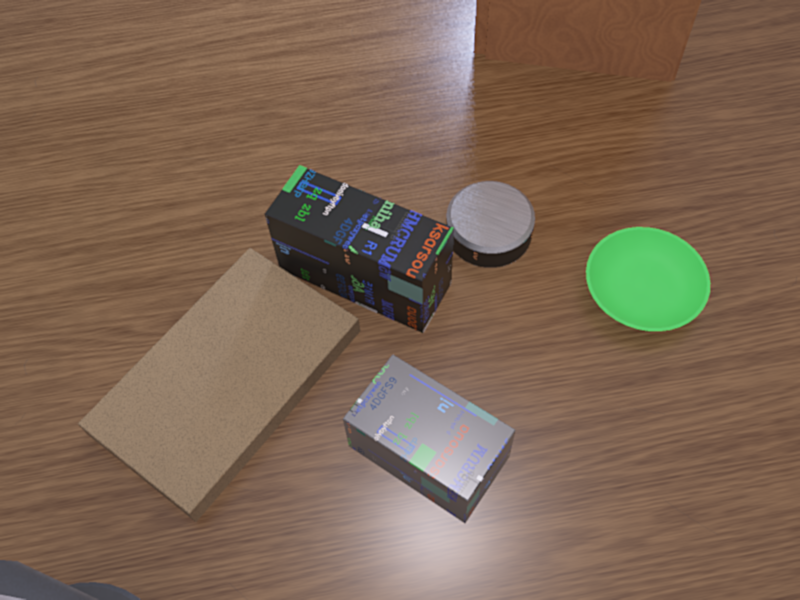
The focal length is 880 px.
### distance from camera to the can?
0.835 metres.

### length the box @ <221, 382> please
0.224 metres.

### Could you tell me how far apart the box @ <221, 382> and the can @ <490, 224> really are?
0.291 metres.

